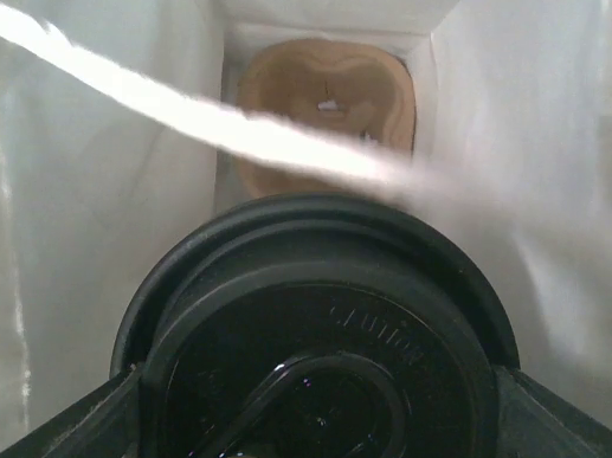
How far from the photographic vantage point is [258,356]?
84 mm

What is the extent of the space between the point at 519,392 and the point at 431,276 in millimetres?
29

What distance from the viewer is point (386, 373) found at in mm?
83

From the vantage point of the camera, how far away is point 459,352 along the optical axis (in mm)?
83

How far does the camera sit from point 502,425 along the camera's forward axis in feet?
0.218

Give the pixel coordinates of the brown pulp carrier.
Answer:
[329,100]

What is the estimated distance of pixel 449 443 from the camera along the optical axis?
85 millimetres

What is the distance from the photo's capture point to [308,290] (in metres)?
0.081

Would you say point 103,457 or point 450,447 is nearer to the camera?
point 103,457

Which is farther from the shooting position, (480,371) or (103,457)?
(480,371)

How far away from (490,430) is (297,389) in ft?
0.108

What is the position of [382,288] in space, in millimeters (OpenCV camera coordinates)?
(13, 10, 81)

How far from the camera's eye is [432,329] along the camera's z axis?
0.270ft

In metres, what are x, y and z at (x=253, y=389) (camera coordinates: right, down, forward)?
(-0.010, 0.030, 0.085)

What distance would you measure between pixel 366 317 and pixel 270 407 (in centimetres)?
2.4

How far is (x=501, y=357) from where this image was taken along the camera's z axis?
0.321 feet
